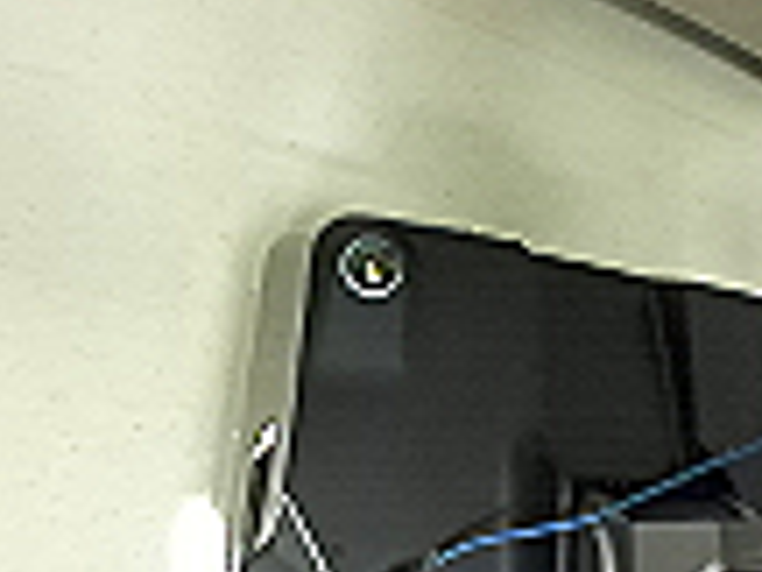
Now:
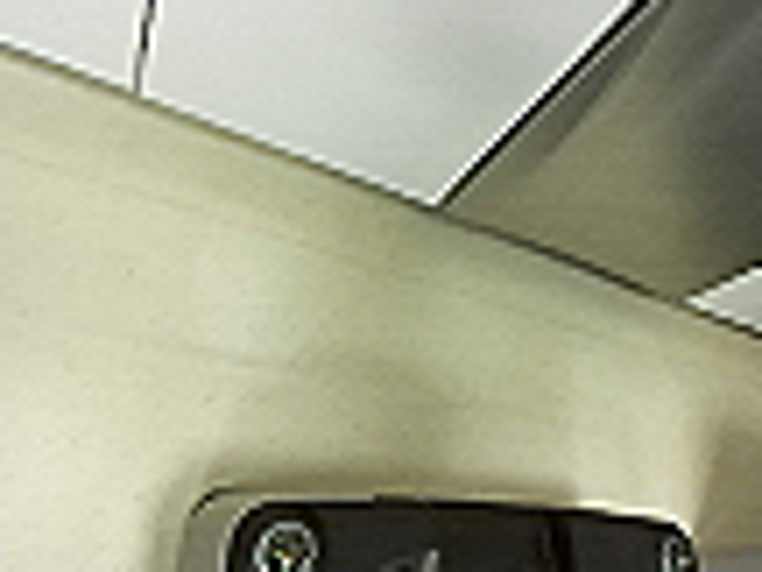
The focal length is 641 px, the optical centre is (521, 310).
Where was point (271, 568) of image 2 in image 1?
[356, 279]
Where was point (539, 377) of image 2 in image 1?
[649, 165]
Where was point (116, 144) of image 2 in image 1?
out of view
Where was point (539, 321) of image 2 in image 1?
[653, 102]
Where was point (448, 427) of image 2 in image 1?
[546, 206]
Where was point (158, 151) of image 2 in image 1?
out of view
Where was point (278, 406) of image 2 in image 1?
[365, 162]
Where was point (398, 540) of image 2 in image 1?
[496, 276]
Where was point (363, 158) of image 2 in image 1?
out of view
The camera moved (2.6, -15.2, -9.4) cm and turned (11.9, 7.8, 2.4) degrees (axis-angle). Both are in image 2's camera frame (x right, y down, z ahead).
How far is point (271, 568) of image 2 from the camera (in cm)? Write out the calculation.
In image 1: (356, 279)
Lens distortion: small
With the camera's turn undone = (356, 279) rotated by (-11.9, -7.8, -2.4) degrees = (257, 424)
Shift in y = 424 - 568 = -144 px
Pixels from centre = 424 - 310 = 114 px
Depth = (focal length × move down - pixels from centre × move ahead) / shift = (641 × (-15.2) - 114 × (-9.4)) / (-144) = (-9743.2 - (-1071.6)) / (-144) = -8671.6 / (-144) = 60.2 cm
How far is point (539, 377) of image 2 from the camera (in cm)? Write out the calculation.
In image 1: (649, 165)
Lens distortion: small
With the camera's turn undone = (649, 165) rotated by (-11.9, -7.8, -2.4) degrees = (555, 299)
Shift in y = 299 - 377 = -78 px
Pixels from centre = 299 - 310 = -11 px
Depth = (focal length × move down - pixels from centre × move ahead) / shift = (641 × (-15.2) - (-11) × (-9.4)) / (-78) = (-9743.2 - 103.4) / (-78) = -9846.6 / (-78) = 126.2 cm
